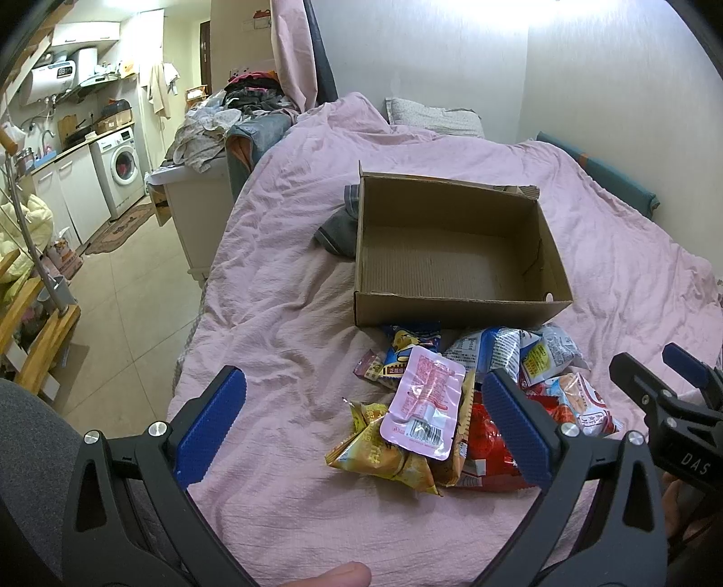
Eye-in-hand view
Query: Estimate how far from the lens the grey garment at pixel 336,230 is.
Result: 46.7 cm
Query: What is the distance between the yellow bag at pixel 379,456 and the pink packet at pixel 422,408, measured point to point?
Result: 5.4 cm
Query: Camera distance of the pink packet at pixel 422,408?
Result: 21.1 cm
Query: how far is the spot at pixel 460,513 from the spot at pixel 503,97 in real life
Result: 212.1 cm
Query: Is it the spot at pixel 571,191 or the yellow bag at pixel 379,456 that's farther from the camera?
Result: the spot at pixel 571,191
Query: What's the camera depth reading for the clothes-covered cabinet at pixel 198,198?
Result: 76.5 cm
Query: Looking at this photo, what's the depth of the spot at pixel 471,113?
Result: 143.7 cm
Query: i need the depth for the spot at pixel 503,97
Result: 138.2 cm
